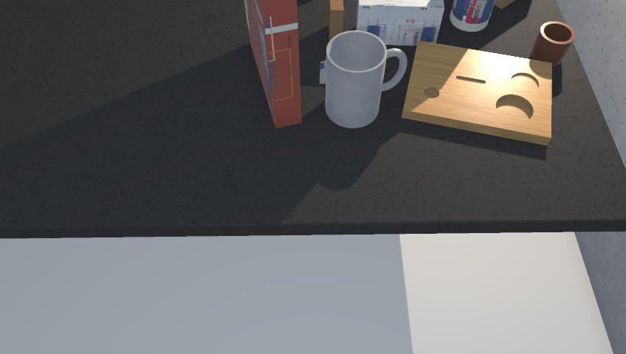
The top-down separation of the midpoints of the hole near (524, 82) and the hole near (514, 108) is 2.1 in.
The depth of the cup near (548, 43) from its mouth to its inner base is 1.7 in.
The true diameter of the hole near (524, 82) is 1.5 in.
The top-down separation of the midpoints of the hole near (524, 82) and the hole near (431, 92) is 5.2 in.
